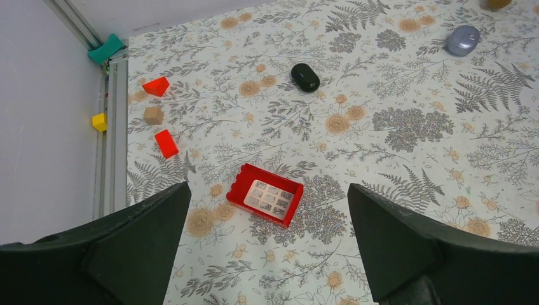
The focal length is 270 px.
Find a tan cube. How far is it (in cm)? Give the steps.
Pixel: (152, 115)
Endpoints: (143, 115), (163, 115)
Apparent size = 163 − 143 = 20 px
Physical size ≈ 3.5 cm
Distance = focal length × physical size / apparent size = 270 × 3.5 / 20 = 47.2 cm
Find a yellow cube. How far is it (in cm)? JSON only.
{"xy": [98, 121], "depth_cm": 55.6}
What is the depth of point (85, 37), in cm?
60.9
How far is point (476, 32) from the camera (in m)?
0.51
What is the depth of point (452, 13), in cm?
56.6
